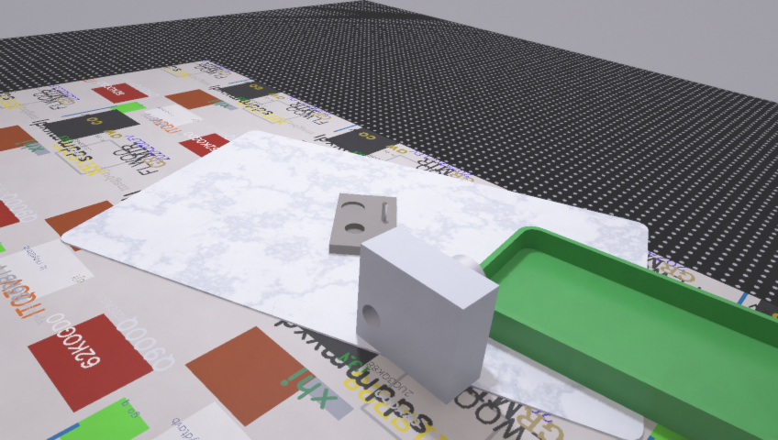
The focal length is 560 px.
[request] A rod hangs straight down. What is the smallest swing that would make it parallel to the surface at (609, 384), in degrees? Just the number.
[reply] 0
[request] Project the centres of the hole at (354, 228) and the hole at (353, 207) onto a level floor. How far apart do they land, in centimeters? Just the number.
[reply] 5.0
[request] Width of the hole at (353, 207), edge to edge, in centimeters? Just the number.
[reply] 2.9
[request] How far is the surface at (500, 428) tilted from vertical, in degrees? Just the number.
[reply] 90
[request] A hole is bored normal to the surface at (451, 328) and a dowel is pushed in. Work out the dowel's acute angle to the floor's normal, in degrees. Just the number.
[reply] 90
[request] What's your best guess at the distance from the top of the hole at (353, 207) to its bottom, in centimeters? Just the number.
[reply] 0.4
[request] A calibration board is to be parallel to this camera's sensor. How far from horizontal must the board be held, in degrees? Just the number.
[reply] 59
